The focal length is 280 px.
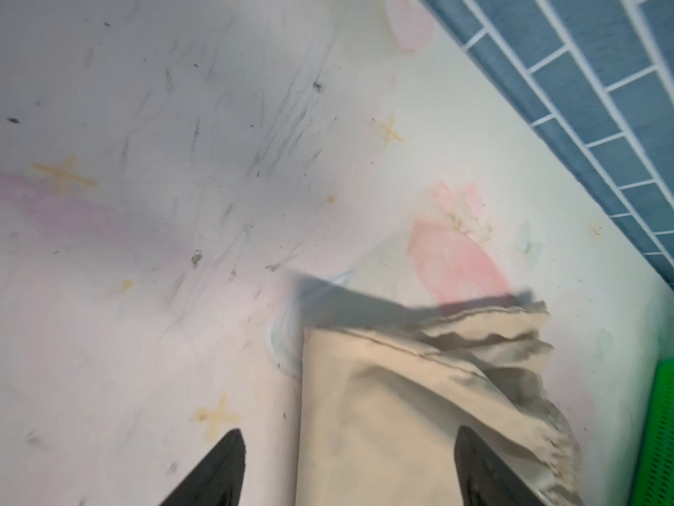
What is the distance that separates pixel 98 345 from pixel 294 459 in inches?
4.92

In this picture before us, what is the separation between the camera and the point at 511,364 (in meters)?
0.248

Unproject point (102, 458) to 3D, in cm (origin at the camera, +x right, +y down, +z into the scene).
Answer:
(-11.4, 9.3, 13.5)

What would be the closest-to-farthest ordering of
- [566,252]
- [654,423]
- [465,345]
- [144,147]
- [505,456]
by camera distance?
[144,147] → [505,456] → [465,345] → [566,252] → [654,423]

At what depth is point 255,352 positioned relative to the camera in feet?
0.558

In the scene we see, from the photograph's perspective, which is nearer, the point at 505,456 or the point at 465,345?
the point at 505,456

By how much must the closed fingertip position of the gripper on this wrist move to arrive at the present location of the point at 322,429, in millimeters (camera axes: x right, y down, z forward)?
(-11, 40, 72)

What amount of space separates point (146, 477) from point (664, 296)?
75.5 cm

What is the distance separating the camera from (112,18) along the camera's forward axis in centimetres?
15.8

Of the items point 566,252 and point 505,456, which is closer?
point 505,456

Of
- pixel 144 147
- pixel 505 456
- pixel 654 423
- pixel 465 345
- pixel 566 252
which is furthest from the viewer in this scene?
pixel 654 423

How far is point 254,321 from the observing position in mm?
172

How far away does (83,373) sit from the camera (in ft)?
0.448

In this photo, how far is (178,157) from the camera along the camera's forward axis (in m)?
0.164

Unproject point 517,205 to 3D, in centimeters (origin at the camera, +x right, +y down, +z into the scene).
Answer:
(19.4, -4.6, 29.8)

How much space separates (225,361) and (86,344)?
0.064 m

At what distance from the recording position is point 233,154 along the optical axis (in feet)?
0.578

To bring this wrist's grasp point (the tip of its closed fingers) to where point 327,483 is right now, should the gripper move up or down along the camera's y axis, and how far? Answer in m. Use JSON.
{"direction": "down", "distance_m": 0.068}

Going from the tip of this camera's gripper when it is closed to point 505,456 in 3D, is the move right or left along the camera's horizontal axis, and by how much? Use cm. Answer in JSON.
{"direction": "right", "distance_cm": 12.1}

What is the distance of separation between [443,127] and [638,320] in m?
0.458

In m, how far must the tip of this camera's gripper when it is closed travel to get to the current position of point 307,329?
0.092

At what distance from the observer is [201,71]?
0.173 m

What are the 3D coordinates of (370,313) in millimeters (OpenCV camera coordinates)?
(25, 43, 207)

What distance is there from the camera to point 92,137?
0.149m

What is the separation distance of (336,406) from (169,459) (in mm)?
92

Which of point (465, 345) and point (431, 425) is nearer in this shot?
point (431, 425)

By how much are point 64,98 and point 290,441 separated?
0.683 feet
